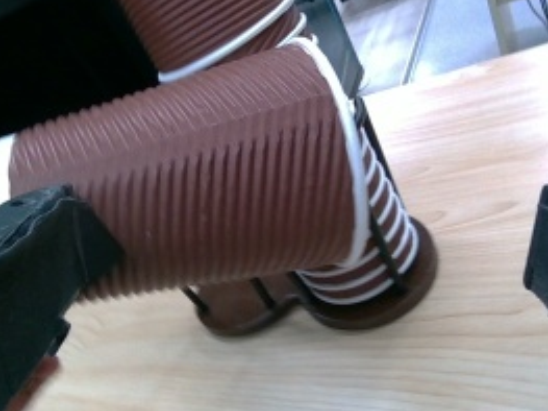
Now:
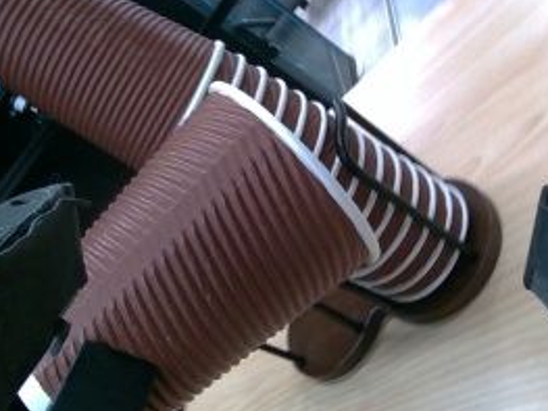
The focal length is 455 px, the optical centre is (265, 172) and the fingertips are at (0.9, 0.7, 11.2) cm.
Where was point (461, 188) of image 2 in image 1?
[419, 230]
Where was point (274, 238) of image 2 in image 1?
[286, 200]
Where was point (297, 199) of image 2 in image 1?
[324, 180]
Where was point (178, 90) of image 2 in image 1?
[238, 15]
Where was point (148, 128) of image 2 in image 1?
[194, 34]
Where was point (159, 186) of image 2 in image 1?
[211, 99]
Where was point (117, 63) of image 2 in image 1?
out of view
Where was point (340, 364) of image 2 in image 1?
[238, 326]
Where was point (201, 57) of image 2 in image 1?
out of view
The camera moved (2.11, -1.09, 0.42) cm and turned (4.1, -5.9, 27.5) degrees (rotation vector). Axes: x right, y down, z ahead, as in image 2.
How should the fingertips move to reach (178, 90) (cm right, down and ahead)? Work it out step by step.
Same point in image 1: (238, 15)
Lens distortion: small
Corrected for the turn = (238, 15) rotated by (-4.1, 5.9, -27.5) degrees = (223, 69)
Disparity in x = 223 - 178 = 45 px
Pixels from centre = 223 - 265 = -42 px
Depth = (focal length · move right - pixels from centre · move ahead) / disparity = (455 · 2.11 - (-42) · 0.42) / 45 = (960.05 - (-17.64)) / 45 = 977.69 / 45 = 21.7 cm
Right of the camera = (x - centre x) · depth / focal length = (178 - 265) · 21.7 / 455 = -4.1 cm
Down from the camera = (y - centre y) · depth / focal length = (90 - 172) · 21.7 / 455 = -3.9 cm
From the fingertips = (right, down, depth) - fingertips = (-4.1, -3.9, 21.7) - (0.9, 0.7, 11.2) = (-5.0, -4.6, 10.5) cm
Is that point where the fingertips would close? no
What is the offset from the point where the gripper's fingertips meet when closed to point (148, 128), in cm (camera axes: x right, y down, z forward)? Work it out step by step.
Same point in image 1: (194, 34)
Lens distortion: small
Corrected for the turn = (194, 34) rotated by (-4.1, 5.9, -27.5) degrees = (194, 105)
Disparity in x = 194 - 148 = 46 px
Pixels from centre = 194 - 265 = -71 px
Depth = (focal length · move right - pixels from centre · move ahead) / disparity = (455 · 2.11 - (-71) · 0.42) / 46 = (960.05 - (-29.82)) / 46 = 989.87 / 46 = 21.5 cm
Right of the camera = (x - centre x) · depth / focal length = (148 - 265) · 21.5 / 455 = -5.5 cm
Down from the camera = (y - centre y) · depth / focal length = (128 - 172) · 21.5 / 455 = -2.1 cm
From the fingertips = (right, down, depth) - fingertips = (-5.5, -2.1, 21.5) - (0.9, 0.7, 11.2) = (-6.4, -2.8, 10.3) cm
Is that point where the fingertips would close? no
